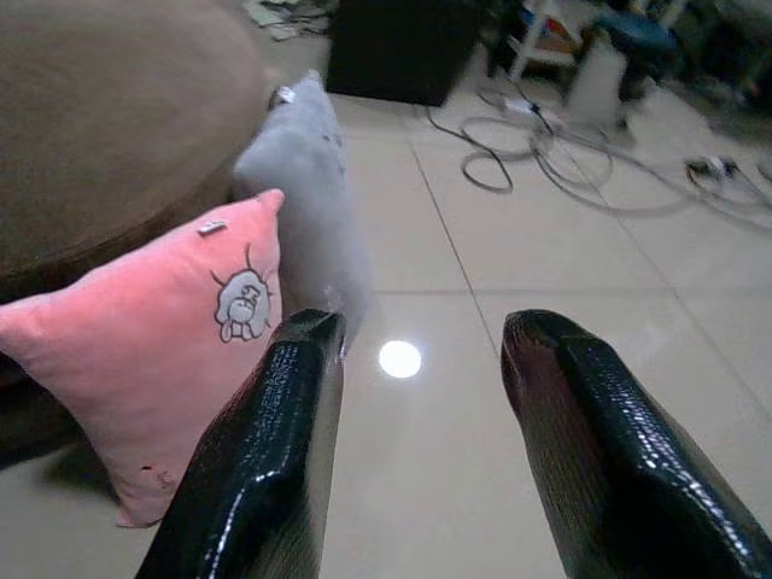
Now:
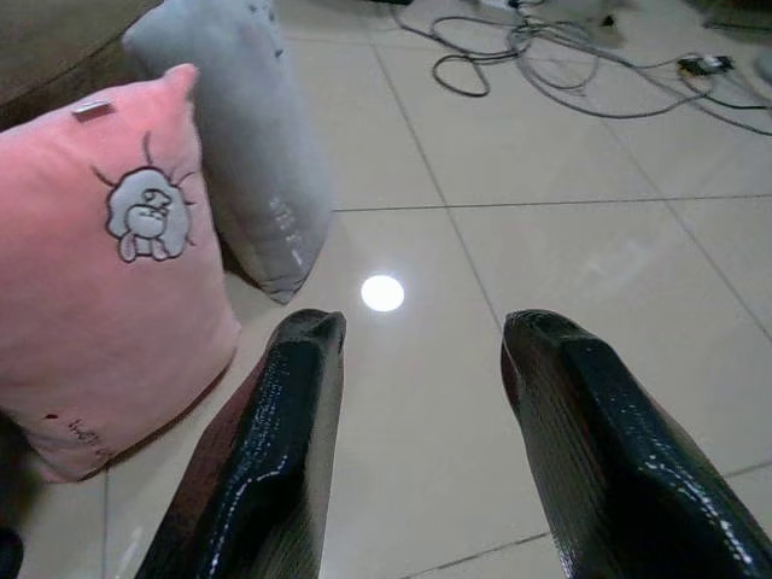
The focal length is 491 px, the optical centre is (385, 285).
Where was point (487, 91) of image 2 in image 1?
[511, 186]
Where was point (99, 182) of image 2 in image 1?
[214, 283]
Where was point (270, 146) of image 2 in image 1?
[329, 244]
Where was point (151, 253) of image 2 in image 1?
[241, 335]
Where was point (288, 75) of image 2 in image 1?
[347, 185]
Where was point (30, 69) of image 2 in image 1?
[168, 195]
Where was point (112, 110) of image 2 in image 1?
[225, 228]
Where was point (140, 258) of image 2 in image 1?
[234, 339]
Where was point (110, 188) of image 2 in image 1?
[221, 287]
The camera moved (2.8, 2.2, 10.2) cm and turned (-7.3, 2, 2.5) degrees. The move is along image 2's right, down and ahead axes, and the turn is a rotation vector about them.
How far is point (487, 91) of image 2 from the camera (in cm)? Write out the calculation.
In image 1: (511, 186)
Lens distortion: small
Corrected for the turn = (511, 186) rotated by (7.3, -2, -2.5) degrees = (491, 115)
Shift in y = 115 - 91 = 24 px
Pixels from centre = 115 - 285 = -170 px
Depth = (focal length * move down - pixels from centre * move ahead) / shift = (491 * 2.2 - (-170) * 10.2) / 24 = (1080.2 - (-1734)) / 24 = 2814.2 / 24 = 117.3 cm
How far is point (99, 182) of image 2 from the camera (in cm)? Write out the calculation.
In image 1: (214, 283)
Lens distortion: small
Corrected for the turn = (214, 283) rotated by (7.3, -2, -2.5) degrees = (192, 228)
Shift in x = 192 - 99 = 93 px
Pixels from centre = 192 - 385 = -193 px
Depth = (focal length * move right - pixels from centre * move ahead) / shift = (491 * 2.8 - (-193) * 10.2) / 93 = (1374.8 - (-1968.6)) / 93 = 3343.4 / 93 = 36.0 cm
